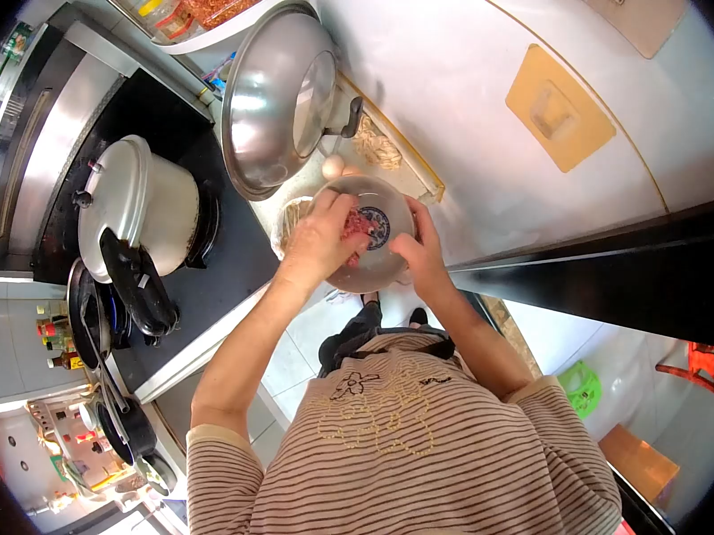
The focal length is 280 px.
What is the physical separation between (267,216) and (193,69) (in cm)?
43.8

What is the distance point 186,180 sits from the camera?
42.8 centimetres

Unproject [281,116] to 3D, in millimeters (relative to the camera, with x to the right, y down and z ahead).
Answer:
(-92, -182, 287)

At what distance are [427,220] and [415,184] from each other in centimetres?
18.1

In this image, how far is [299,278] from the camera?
292mm

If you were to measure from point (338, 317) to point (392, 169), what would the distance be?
91.3 cm

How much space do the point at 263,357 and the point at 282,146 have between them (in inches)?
10.74

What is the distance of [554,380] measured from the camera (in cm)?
25.3

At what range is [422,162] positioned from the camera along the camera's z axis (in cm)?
44.3

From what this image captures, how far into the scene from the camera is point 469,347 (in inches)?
12.37

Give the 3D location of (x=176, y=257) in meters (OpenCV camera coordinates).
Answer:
(-0.334, -0.016, 0.429)

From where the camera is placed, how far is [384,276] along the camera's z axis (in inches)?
15.59

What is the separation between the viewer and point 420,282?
0.309 meters

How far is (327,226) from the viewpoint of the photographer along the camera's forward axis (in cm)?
30.8

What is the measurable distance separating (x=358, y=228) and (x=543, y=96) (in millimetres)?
294

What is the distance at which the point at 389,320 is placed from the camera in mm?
1264

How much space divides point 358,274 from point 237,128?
25.2cm

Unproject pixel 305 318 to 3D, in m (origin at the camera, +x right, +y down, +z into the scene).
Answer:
(-0.254, 0.252, 1.329)
